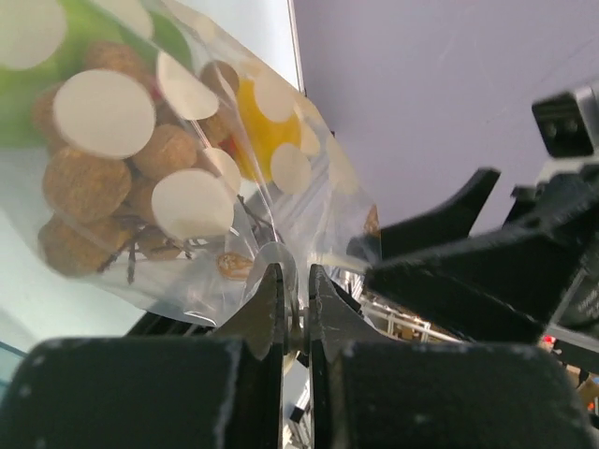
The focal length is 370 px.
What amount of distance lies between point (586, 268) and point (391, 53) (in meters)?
0.40

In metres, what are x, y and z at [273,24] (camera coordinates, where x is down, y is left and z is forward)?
(-0.221, 0.026, 0.405)

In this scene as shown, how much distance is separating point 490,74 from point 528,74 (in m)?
0.04

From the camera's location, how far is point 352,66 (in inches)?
20.14

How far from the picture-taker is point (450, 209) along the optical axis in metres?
0.26

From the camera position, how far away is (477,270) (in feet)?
0.54

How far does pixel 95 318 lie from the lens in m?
0.29

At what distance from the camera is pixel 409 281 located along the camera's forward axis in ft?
0.56

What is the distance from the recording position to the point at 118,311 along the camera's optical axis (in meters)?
0.30

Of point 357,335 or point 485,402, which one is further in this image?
point 357,335

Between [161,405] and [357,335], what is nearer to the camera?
[161,405]

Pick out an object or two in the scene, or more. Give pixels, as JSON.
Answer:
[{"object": "fake food", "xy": [89, 182]}]

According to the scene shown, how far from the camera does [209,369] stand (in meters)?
0.04

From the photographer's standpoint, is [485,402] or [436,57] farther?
[436,57]

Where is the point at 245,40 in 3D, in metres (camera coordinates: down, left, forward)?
(-0.184, 0.052, 0.367)

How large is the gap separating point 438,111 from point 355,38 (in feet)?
0.49

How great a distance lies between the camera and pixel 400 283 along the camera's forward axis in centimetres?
17.2

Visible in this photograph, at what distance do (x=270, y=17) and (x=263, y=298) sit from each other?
38.3 centimetres
